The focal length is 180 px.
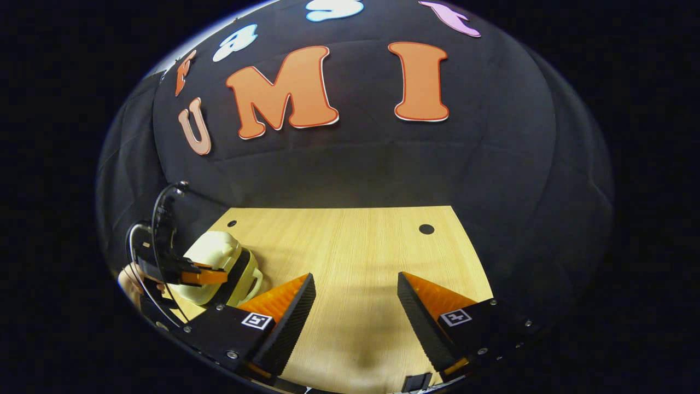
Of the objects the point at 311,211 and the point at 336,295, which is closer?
the point at 336,295

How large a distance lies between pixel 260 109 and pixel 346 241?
0.57 meters

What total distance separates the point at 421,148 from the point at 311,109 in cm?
35.9

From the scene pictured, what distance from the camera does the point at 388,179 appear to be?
0.60 m

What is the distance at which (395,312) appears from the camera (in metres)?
0.33

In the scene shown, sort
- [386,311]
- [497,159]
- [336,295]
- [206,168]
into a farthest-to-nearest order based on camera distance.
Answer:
[206,168] > [497,159] > [336,295] > [386,311]

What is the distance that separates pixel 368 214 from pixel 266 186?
0.45 meters

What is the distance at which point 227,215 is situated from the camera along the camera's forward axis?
2.583ft

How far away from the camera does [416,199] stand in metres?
0.65

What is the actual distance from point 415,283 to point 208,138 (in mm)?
836

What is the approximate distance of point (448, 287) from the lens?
354 mm

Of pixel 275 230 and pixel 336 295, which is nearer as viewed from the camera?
pixel 336 295

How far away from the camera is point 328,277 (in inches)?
17.53

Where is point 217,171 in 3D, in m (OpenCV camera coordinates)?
(-0.627, -0.164, 0.642)

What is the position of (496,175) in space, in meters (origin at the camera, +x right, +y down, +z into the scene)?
(0.552, -0.116, 0.493)

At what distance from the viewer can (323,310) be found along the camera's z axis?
35.2cm

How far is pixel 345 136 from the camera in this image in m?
0.50

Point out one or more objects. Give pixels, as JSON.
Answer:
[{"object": "suitcase", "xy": [216, 262]}]
